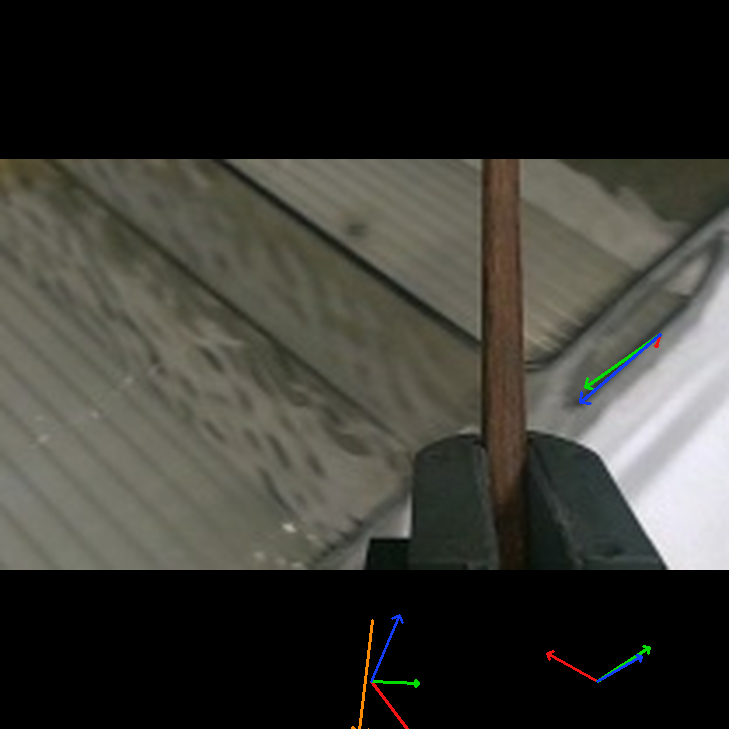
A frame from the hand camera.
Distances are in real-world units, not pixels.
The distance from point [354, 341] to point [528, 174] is 0.166 m.
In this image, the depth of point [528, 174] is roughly 0.346 m.
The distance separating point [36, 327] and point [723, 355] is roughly 0.257 m.
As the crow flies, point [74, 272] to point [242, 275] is 0.055 m.
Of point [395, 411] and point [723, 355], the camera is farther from point [723, 355].
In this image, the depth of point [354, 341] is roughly 0.221 m.
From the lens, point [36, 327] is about 0.279 m away.
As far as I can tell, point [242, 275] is 0.250 m from the camera.
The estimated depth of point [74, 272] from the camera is 0.258 m.
